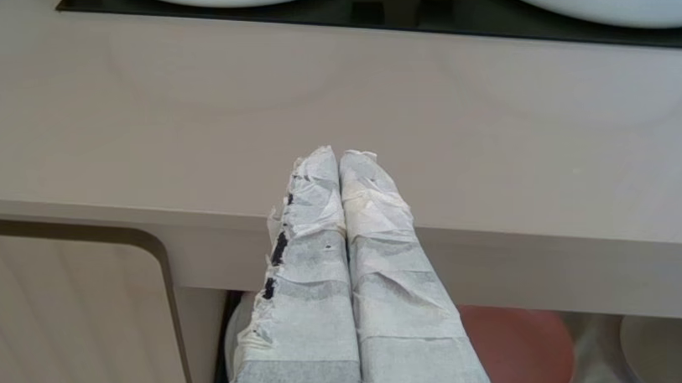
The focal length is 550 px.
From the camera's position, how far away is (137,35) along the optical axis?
1.671 ft

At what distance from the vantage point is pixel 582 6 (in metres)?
0.592

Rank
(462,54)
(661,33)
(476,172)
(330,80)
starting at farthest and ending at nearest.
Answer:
(661,33) > (462,54) > (330,80) > (476,172)

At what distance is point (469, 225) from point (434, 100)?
0.144m

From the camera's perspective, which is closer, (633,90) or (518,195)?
(518,195)

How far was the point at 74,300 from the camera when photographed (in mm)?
410

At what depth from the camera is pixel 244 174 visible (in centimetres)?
38.9

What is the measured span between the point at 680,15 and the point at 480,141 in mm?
311

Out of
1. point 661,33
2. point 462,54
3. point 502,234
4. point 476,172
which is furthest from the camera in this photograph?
point 661,33

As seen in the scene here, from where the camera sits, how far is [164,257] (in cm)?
38.0

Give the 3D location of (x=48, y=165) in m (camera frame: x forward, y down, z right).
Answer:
(0.374, -0.019, -0.210)

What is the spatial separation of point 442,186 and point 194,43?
273 mm

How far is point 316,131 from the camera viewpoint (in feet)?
1.422

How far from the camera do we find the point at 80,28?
1.671ft

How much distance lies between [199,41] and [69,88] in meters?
0.131

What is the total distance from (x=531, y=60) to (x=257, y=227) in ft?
1.101

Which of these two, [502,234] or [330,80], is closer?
[502,234]

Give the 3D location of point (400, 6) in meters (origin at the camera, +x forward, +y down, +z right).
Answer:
(0.603, -0.202, 0.064)

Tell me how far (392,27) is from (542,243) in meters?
0.287

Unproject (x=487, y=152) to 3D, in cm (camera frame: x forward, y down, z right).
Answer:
(43.6, -3.0, 11.4)

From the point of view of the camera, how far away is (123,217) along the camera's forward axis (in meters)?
0.357

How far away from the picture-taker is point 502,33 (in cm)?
57.8

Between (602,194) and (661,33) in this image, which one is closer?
(602,194)
